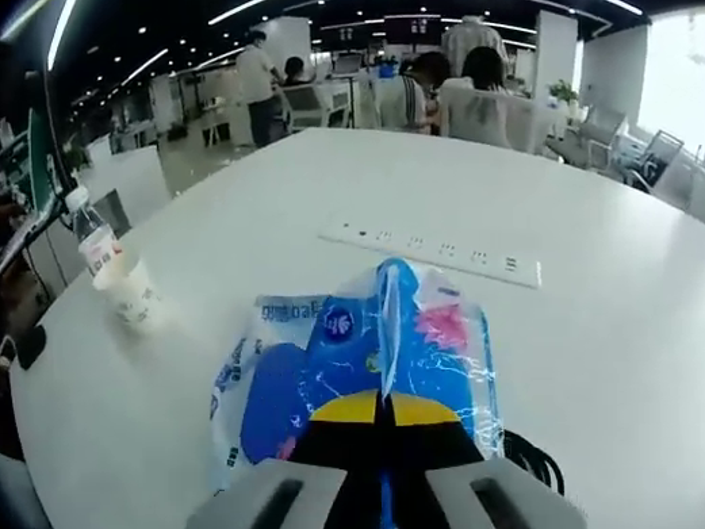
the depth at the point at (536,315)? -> about 0.246 m
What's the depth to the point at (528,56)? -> about 3.280 m
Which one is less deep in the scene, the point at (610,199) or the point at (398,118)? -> the point at (610,199)
